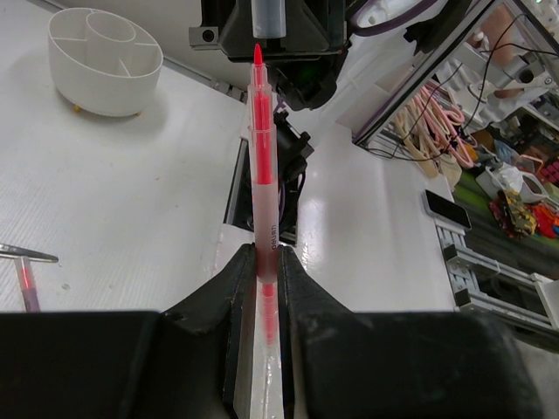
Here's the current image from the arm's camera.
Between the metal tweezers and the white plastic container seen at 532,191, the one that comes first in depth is the metal tweezers.
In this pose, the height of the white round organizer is 4.6 inches.
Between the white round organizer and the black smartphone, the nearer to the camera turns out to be the white round organizer.
